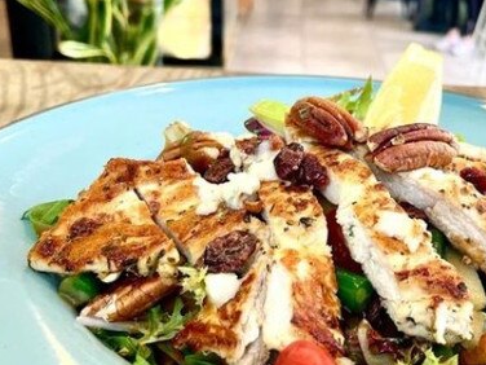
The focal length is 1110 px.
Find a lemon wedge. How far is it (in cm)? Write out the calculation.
Location: (409, 91)
Opposite edges: (380, 128), (437, 53)
Apparent size = √((437 - 380)² + (128 - 53)²) = 94 px
Actual size ≈ 4.0 cm
Depth = focal length × actual size / apparent size = 1110 × 4.0 / 94 = 47.2 cm
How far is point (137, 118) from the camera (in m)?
0.466
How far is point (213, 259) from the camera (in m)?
0.349
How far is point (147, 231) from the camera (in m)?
0.361
